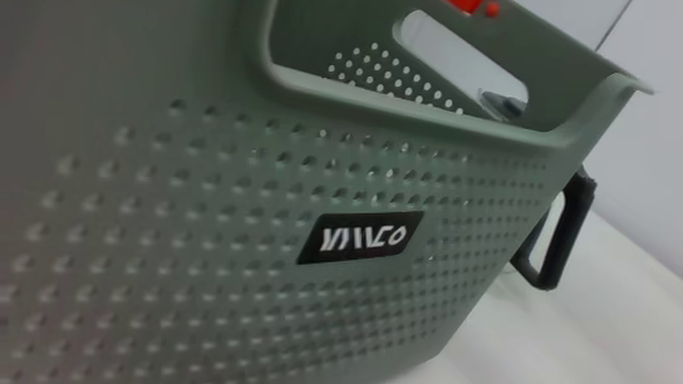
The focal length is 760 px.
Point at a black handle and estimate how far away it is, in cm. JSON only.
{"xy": [579, 191], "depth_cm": 53.6}
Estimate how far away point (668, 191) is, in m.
0.90
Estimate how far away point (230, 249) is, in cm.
22.9
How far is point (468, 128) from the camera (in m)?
0.26
